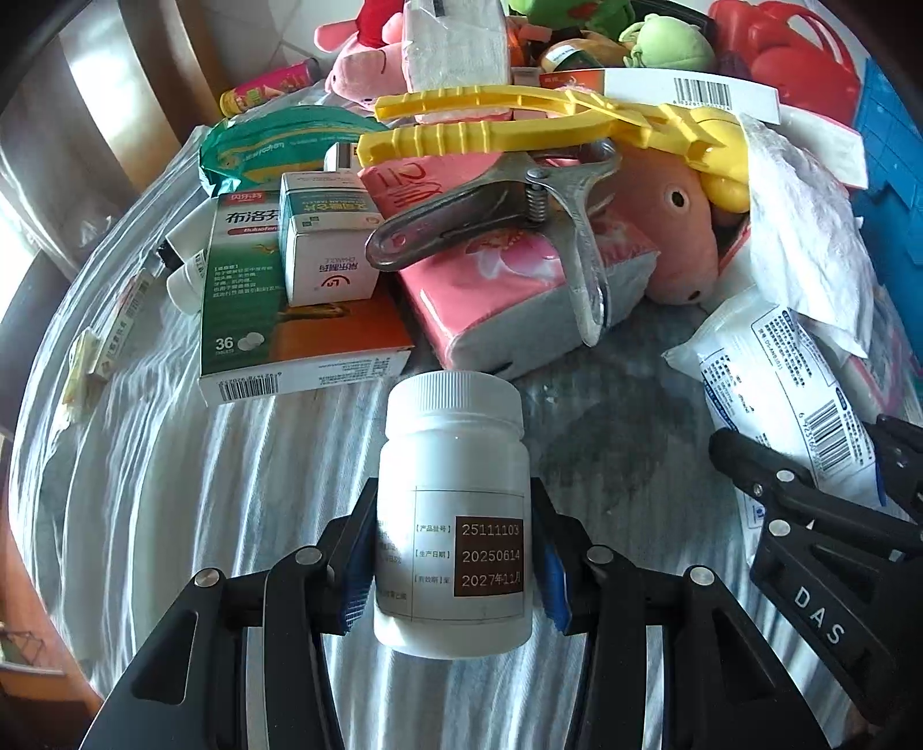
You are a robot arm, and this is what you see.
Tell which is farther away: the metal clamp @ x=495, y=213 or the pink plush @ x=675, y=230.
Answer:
The pink plush
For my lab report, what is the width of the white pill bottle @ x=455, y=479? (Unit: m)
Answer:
About 0.041 m
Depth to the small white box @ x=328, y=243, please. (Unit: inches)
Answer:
About 4.4 in
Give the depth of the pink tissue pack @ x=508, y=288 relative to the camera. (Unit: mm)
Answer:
About 104 mm
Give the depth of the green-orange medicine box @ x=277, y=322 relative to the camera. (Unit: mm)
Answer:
About 122 mm
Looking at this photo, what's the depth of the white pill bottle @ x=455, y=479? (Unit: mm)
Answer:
About 85 mm
